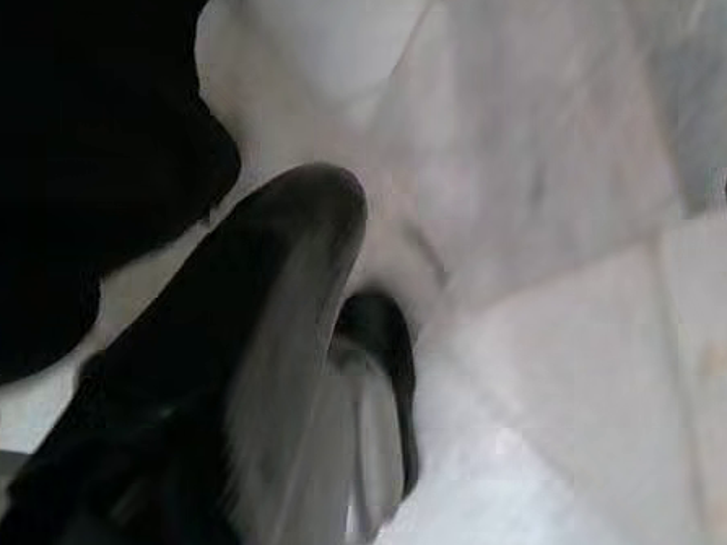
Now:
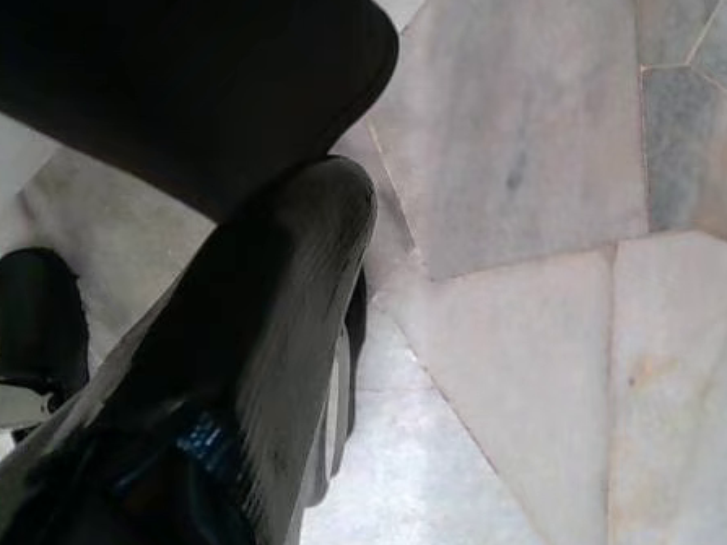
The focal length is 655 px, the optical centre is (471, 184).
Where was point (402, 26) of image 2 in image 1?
[392, 67]
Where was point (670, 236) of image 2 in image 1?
[711, 215]
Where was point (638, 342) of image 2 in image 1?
[694, 331]
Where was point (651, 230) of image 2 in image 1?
[689, 213]
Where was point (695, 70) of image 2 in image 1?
[700, 40]
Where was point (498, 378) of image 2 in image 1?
[556, 394]
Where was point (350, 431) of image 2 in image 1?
[415, 472]
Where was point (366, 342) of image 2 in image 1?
[419, 383]
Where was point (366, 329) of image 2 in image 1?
[416, 371]
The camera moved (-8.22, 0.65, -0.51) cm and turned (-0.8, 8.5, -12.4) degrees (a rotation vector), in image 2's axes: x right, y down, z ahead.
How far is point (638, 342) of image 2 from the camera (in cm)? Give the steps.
In image 1: (694, 331)
Lens distortion: small
With the camera's turn undone = (694, 331) rotated by (0.8, -8.5, 12.4) degrees = (556, 349)
Parallax in x = 556 - 638 = -82 px
Pixels from centre = 556 - 471 = 85 px
Depth = (focal length * move right - pixels from centre * move ahead) / parallax = (655 * (-8.22) - 85 * (-0.51)) / (-82) = (-5384.1 - (-43.35)) / (-82) = -5340.75 / (-82) = 65.1 cm
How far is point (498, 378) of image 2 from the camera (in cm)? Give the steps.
In image 1: (556, 394)
Lens distortion: small
With the camera's turn undone = (556, 394) rotated by (0.8, -8.5, 12.4) degrees = (413, 386)
Parallax in x = 413 - 498 = -85 px
Pixels from centre = 413 - 471 = -58 px
Depth = (focal length * move right - pixels from centre * move ahead) / parallax = (655 * (-8.22) - (-58) * (-0.51)) / (-85) = (-5384.1 - 29.58) / (-85) = -5413.68 / (-85) = 63.7 cm
